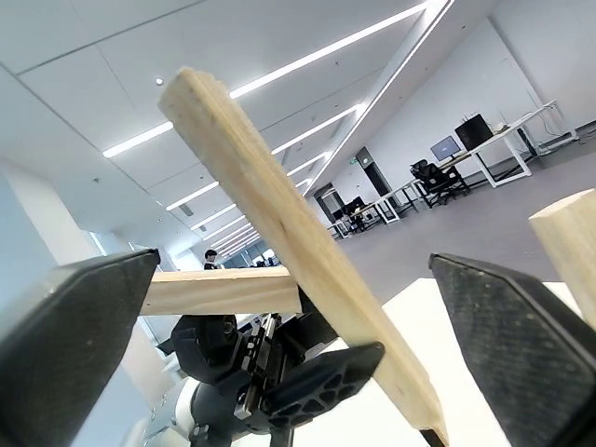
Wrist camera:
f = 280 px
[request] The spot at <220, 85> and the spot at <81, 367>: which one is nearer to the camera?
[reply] The spot at <81, 367>
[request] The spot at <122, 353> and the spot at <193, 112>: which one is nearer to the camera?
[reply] The spot at <122, 353>
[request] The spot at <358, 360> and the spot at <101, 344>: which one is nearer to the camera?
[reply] The spot at <101, 344>
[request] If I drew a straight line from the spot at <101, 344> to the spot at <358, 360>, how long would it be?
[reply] 115 millimetres
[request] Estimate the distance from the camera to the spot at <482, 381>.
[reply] 69 millimetres
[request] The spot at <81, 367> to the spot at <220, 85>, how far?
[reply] 132 millimetres
